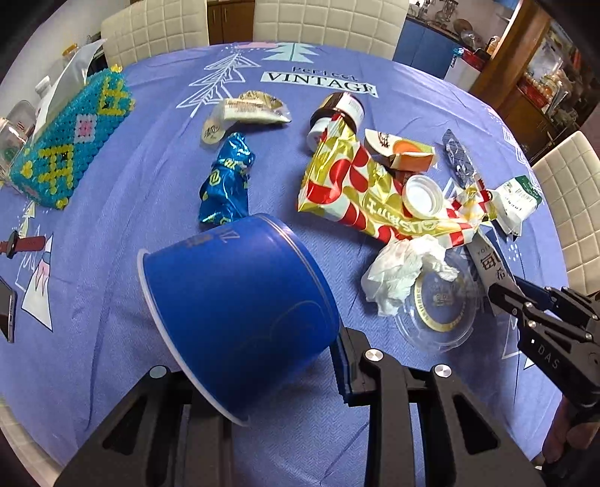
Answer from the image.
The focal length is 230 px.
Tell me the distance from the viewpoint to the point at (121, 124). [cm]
21.2 cm
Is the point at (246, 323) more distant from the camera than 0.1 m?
nope
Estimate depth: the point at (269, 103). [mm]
191 mm
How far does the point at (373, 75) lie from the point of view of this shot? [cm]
28.7 cm
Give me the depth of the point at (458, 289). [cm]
16.6 cm
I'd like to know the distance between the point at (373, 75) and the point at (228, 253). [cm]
39.9 cm
